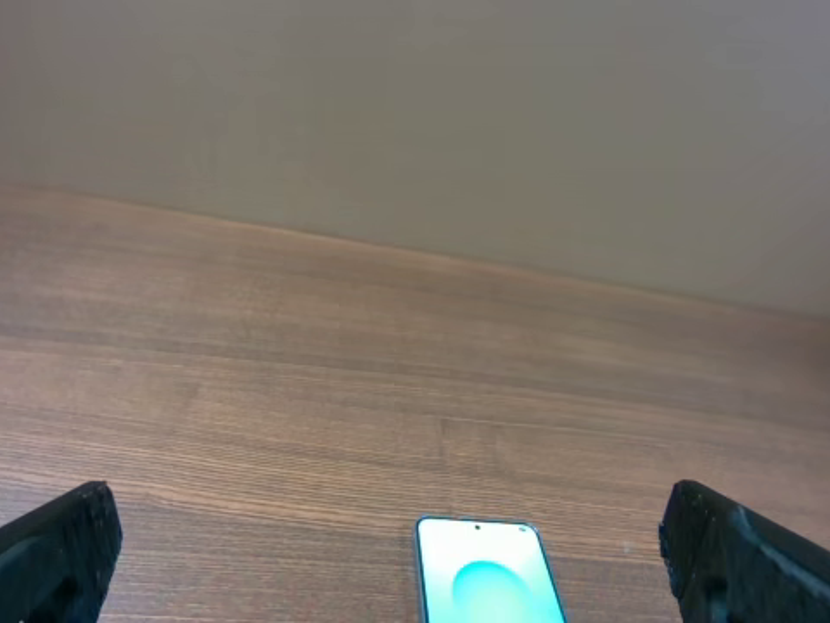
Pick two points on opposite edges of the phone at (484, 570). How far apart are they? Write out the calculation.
True size ≈ 6.9 cm
Endpoints: (419, 570), (549, 570)
Size in the image = 549 - 419 = 130 px
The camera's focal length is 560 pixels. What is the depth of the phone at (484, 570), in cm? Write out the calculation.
Distance from the camera = focal length × true size / size in the image = 560 × 6.9 / 130 = 29.7 cm
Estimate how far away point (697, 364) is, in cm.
52.6
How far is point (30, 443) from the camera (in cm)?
30.1
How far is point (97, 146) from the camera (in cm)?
55.9
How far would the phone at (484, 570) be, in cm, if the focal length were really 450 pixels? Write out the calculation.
Distance from the camera = focal length × true size / size in the image = 450 × 6.9 / 130 = 23.9 cm
